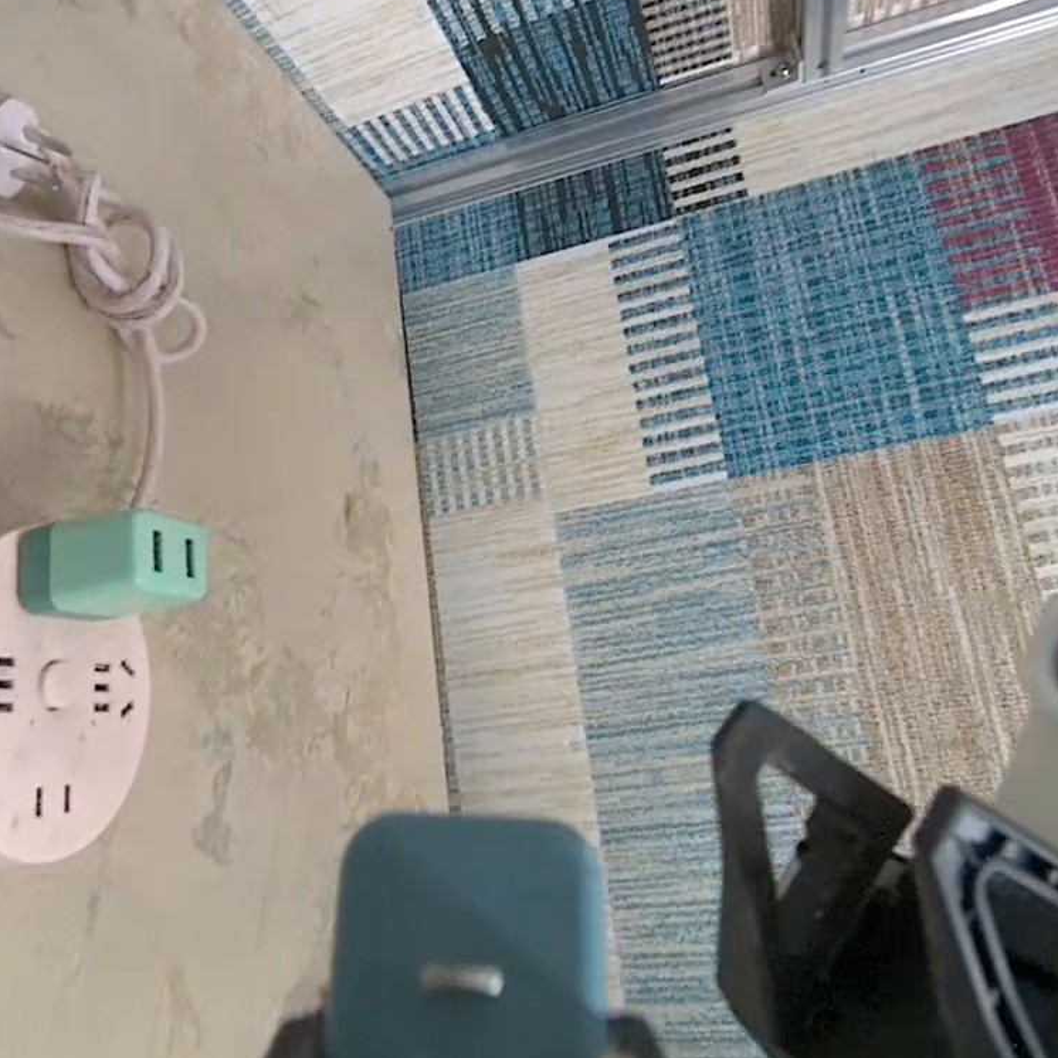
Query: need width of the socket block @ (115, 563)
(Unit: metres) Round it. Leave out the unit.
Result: 0.03
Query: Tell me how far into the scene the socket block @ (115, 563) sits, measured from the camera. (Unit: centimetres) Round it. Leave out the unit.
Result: 29
